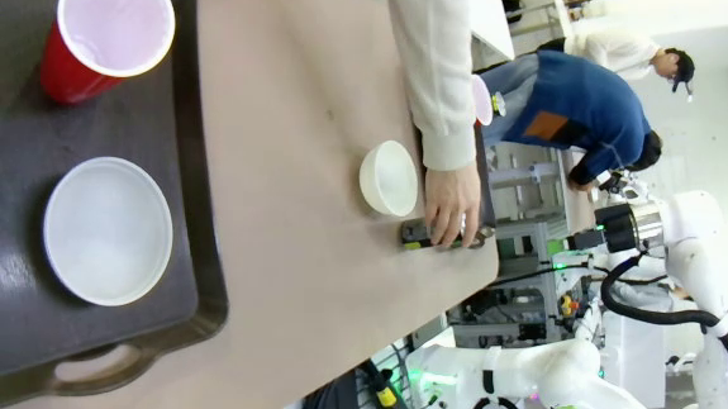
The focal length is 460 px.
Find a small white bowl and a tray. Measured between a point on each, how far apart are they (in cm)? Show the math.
Small white bowl: at (389, 184), depth ≈ 68.5 cm
Tray: at (144, 120), depth ≈ 37.6 cm
Offset in the image plane ≈ 22.5 cm
Depth offset = 68.5 − 37.6 = 30.9 cm
Total distance = √(offset in the image plane² + depth offset²) = √(22.5² + 30.9²) = 38.2 cm
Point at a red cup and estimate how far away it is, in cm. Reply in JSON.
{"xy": [114, 25], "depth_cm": 29.5}
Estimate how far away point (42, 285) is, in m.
0.285
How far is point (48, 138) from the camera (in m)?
0.292
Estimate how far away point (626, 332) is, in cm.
250.0
